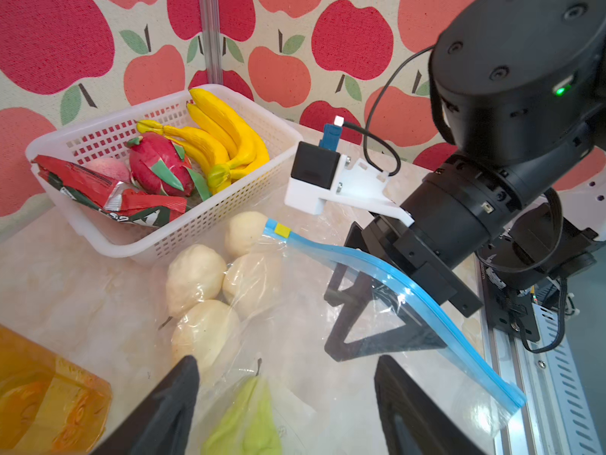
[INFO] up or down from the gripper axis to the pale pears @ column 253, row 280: down
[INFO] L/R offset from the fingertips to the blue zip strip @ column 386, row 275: 5.7 cm right
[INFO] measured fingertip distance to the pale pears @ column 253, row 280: 23.4 cm
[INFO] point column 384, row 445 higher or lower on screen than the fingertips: lower
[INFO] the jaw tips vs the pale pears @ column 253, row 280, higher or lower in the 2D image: lower
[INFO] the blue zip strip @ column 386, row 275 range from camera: 14.9 cm
